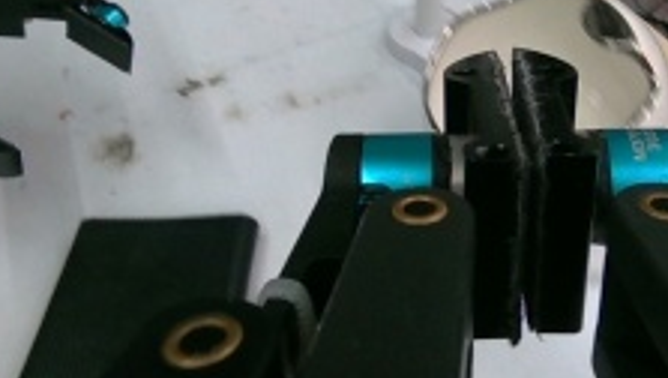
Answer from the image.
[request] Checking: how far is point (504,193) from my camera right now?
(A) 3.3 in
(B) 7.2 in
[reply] A
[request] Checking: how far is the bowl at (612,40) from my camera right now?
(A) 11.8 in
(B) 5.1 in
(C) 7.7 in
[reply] A
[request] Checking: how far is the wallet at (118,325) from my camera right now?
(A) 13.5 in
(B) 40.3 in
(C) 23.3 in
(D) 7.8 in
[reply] A
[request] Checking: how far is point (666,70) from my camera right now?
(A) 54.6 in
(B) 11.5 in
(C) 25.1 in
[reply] B
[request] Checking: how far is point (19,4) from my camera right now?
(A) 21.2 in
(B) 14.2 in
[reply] B
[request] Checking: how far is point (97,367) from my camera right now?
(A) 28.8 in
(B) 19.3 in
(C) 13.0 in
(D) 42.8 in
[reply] C
